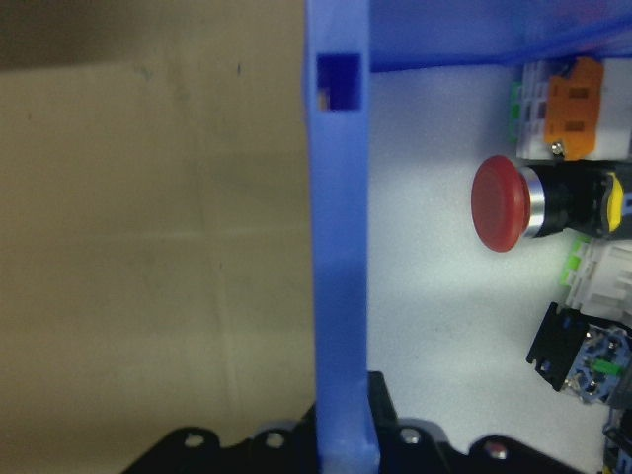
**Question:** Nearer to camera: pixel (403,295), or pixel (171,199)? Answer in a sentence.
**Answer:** Of pixel (403,295) and pixel (171,199), the one in front from the camera's view is pixel (403,295).

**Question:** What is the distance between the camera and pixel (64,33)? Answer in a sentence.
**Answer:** In this image, the depth of pixel (64,33) is roughly 28.6cm.

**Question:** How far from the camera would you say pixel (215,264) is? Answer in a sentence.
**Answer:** From the lens, pixel (215,264) is about 34.0cm away.

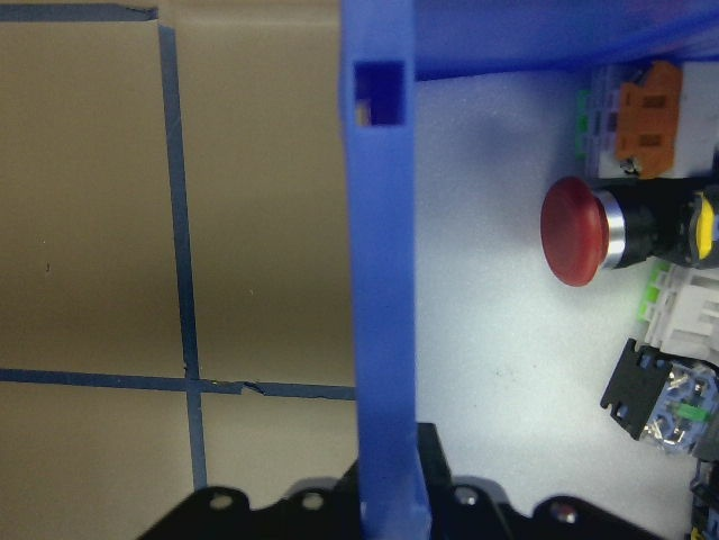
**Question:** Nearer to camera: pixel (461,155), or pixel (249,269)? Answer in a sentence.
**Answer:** Of pixel (461,155) and pixel (249,269), the one in front from the camera's view is pixel (461,155).

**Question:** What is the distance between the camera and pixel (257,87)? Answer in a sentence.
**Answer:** In this image, the depth of pixel (257,87) is roughly 31.6cm.

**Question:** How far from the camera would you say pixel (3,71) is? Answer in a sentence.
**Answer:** From the lens, pixel (3,71) is about 32.5cm away.

